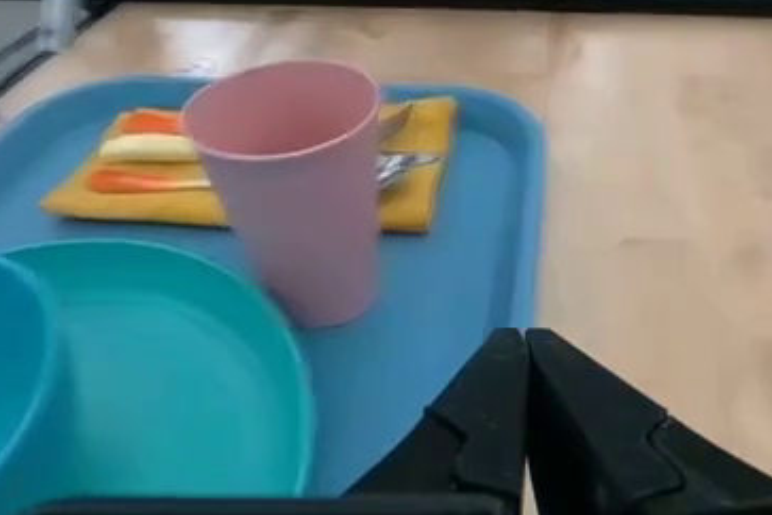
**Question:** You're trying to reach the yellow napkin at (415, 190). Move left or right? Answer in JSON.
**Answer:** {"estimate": "left"}

